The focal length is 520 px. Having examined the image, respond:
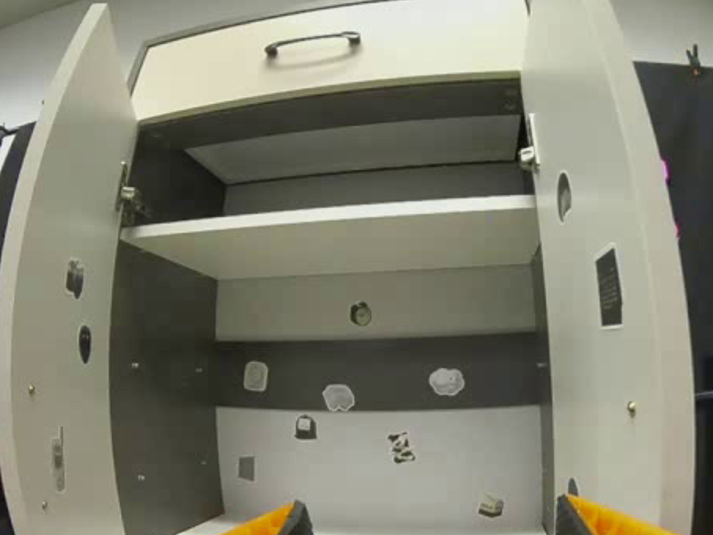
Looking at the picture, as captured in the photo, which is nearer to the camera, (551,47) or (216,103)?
(551,47)

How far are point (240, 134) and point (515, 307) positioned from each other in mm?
489

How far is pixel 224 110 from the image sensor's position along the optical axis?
0.57 metres

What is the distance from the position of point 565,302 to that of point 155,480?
56.7 centimetres

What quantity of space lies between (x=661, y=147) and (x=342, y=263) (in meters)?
0.72

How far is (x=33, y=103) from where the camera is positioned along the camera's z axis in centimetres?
153.0

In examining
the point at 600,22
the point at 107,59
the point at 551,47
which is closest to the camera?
the point at 600,22

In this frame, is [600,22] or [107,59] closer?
[600,22]

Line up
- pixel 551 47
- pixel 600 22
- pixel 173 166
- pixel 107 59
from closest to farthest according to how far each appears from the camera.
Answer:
pixel 600 22, pixel 551 47, pixel 107 59, pixel 173 166

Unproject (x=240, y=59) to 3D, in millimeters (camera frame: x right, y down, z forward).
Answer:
(-154, -296, 577)

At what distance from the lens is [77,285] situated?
46.6cm

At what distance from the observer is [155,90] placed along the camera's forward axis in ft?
1.96

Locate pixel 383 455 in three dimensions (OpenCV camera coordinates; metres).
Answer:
(0.034, 0.324, 0.716)

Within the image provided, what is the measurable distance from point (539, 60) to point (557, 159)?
11.1 centimetres

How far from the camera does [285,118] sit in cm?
60.2

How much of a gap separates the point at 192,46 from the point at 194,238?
0.30 m

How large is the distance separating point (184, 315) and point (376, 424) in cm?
34.2

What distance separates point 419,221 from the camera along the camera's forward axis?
554 mm

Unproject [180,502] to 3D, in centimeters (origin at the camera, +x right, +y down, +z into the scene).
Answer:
(-26.4, 37.5, 61.9)

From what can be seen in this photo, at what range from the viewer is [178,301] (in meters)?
0.71

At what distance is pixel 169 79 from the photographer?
59.7 centimetres

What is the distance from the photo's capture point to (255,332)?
0.81 metres

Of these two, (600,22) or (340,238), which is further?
(340,238)
